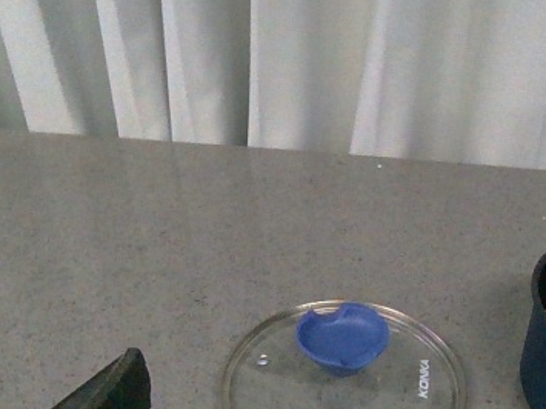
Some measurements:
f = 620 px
In a straight line, how far is the lid at pixel (342, 395) from the fingertips?

327 millimetres in a straight line.

